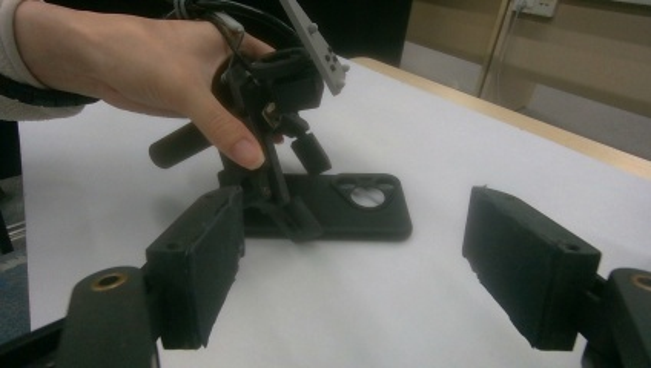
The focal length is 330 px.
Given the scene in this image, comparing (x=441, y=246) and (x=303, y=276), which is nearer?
(x=303, y=276)

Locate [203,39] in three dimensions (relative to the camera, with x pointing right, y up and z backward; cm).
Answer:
(-7.8, 9.2, -21.1)

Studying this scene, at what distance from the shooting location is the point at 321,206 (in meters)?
0.282

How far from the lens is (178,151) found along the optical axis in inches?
10.32

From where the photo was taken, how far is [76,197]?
295 millimetres

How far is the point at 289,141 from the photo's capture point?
1.247ft

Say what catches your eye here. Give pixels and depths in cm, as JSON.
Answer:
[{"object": "case", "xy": [361, 207], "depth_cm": 27.8}]

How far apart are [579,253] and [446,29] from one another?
194.0cm

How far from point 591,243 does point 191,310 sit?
0.312 meters

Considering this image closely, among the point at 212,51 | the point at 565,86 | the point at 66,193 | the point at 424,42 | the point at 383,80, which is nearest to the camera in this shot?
the point at 212,51

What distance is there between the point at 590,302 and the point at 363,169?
27.7 cm

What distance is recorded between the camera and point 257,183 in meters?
0.215

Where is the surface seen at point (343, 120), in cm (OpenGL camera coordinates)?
(2.2, 8.1, -42.6)

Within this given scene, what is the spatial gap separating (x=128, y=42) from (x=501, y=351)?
28.0cm

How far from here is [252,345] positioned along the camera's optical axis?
0.194 m

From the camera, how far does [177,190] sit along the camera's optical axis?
30.6cm

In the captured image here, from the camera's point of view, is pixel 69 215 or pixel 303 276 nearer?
pixel 303 276

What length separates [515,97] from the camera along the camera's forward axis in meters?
1.867
